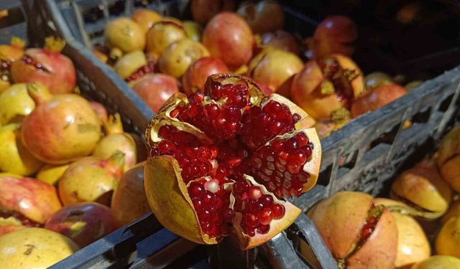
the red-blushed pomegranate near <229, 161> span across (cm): 10.5
